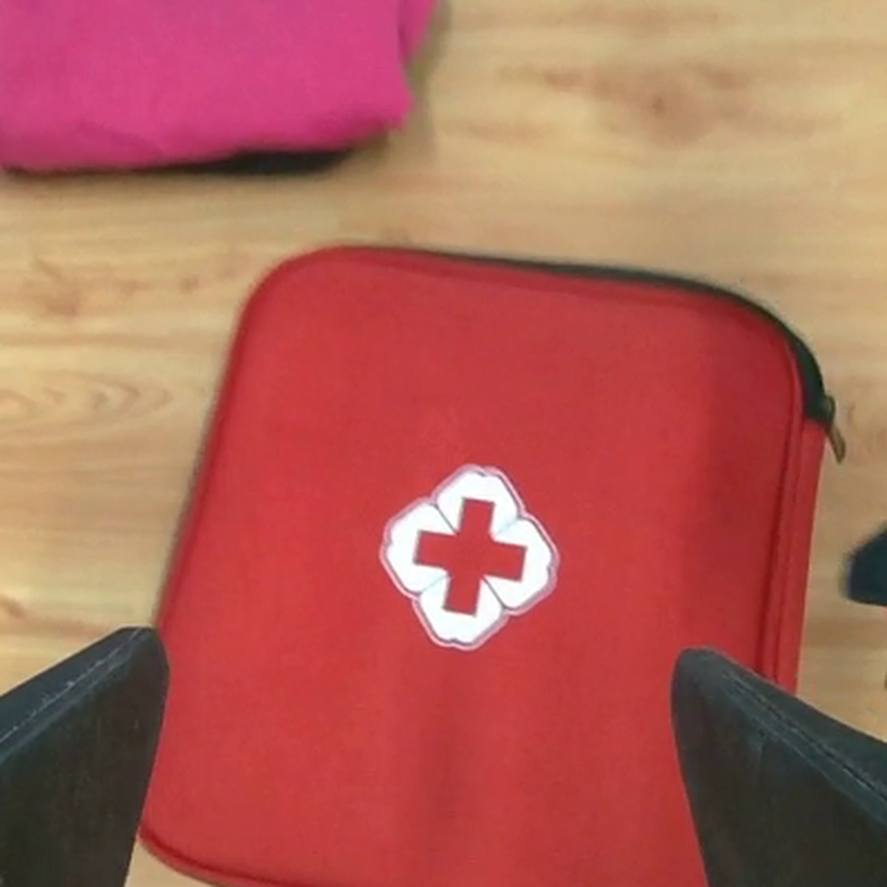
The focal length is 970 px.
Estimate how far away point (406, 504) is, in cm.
34.8
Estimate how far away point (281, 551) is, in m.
0.348
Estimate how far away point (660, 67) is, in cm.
52.4
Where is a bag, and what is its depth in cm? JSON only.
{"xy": [502, 511], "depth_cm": 34.5}
